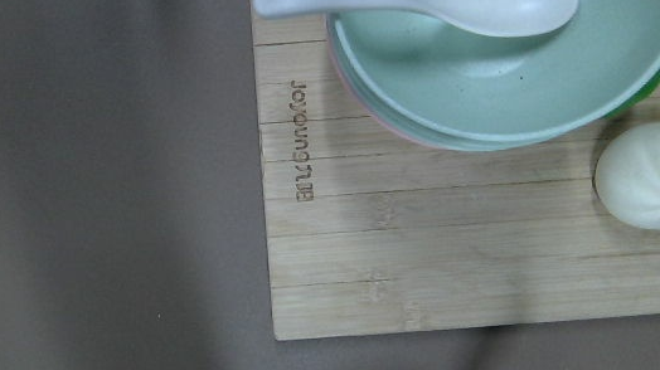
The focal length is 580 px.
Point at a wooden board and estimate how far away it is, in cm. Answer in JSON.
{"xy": [401, 234], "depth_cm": 34.8}
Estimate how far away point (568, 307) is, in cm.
35.2
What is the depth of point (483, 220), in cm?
34.7
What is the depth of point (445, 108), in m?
0.267
